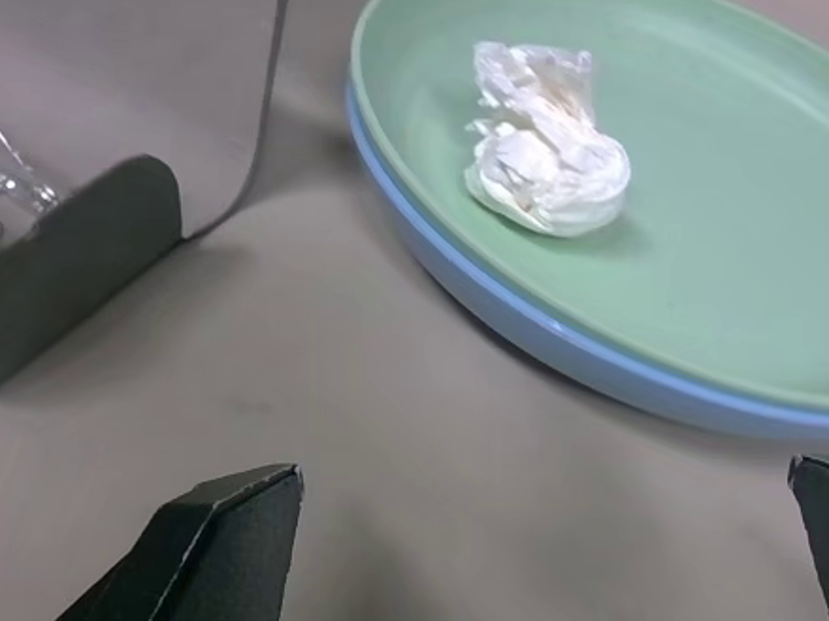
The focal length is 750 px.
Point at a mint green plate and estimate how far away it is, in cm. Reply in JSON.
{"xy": [807, 253], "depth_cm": 19.4}
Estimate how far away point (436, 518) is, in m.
0.121
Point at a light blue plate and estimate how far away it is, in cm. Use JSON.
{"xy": [618, 375], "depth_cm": 12.5}
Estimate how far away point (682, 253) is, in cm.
17.8
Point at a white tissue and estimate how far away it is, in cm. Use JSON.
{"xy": [543, 172], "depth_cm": 15.0}
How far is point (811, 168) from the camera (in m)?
0.221
